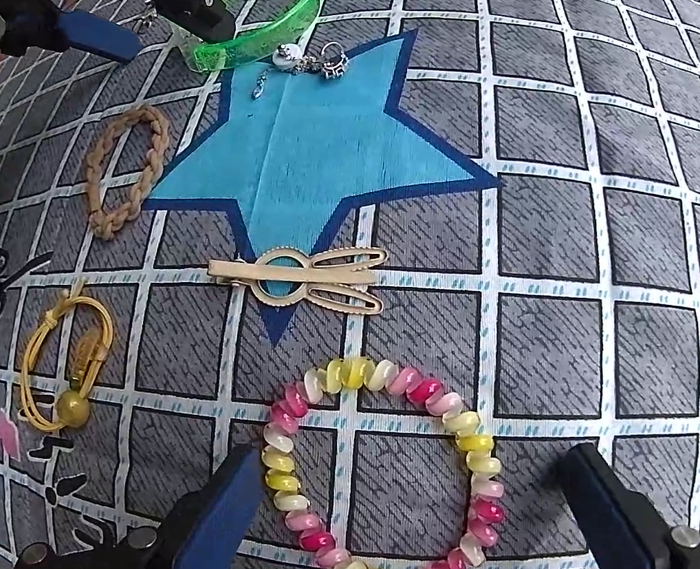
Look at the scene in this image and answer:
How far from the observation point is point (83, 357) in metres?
0.126

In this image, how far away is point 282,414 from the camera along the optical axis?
0.114 m

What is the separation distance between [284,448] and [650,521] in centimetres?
9.6

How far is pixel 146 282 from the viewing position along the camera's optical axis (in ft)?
0.468

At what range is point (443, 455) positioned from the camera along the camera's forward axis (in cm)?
11.0

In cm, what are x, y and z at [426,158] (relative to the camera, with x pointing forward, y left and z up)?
(14.1, -2.5, 4.4)

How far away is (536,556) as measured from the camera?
0.315 feet

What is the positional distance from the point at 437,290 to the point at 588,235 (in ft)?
0.180

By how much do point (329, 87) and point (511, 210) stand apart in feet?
0.287

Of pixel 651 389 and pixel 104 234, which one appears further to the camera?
pixel 104 234

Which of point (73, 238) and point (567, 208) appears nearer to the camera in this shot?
point (567, 208)

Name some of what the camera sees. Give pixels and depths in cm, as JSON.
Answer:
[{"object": "bead", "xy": [73, 409], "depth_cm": 12.4}, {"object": "gold rabbit-ear clip", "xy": [314, 278], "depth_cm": 13.0}]

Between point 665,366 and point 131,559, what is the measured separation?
157 mm

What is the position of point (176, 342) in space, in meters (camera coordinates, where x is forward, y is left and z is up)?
(0.134, 0.059, -0.018)

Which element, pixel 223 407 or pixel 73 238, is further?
pixel 73 238

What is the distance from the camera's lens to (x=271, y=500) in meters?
0.112

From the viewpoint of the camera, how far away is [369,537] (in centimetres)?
10.6

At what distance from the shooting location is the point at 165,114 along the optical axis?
0.554 feet
